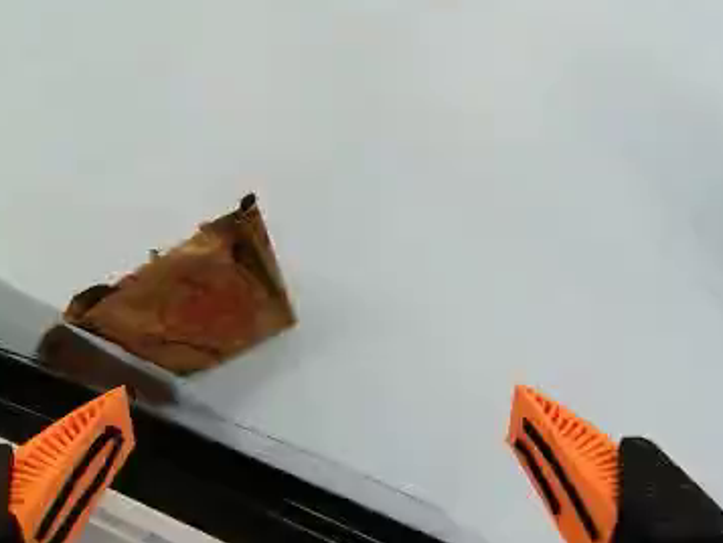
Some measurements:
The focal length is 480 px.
> Find the depth of the point at (x=580, y=23). Report lengths in m. Tell me briefly.
About 1.470 metres from the camera.
> Depth of the point at (x=687, y=284) from the viewer? Report lengths in m. Answer in a sentence.
The camera is 1.161 metres from the point at (x=687, y=284).
> Which lies at the greater depth: the point at (x=130, y=343) or the point at (x=150, y=3)? Tell me briefly.
Farther: the point at (x=150, y=3)
> distance camera the point at (x=7, y=477)
Report lengths in m. Tell me briefly.
Somewhere near 0.116 metres.
> What's the z-distance of the point at (x=430, y=7) from the camera? Report lengths in m. Tell me briefly.
1.496 metres.
> Find the distance between the point at (x=677, y=341) and the camera. Report lengths in m. Tell me briefly.
1.108 metres.
